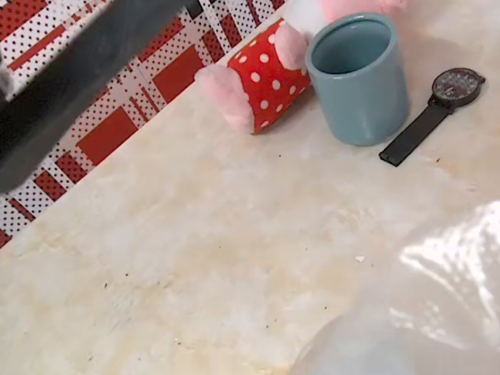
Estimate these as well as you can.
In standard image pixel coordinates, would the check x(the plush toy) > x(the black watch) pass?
no
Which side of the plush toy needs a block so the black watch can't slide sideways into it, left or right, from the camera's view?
right
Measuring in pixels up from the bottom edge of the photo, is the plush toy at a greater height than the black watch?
yes
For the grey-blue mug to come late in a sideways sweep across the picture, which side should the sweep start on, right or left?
left
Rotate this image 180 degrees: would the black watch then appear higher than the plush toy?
yes
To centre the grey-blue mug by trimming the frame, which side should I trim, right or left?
left
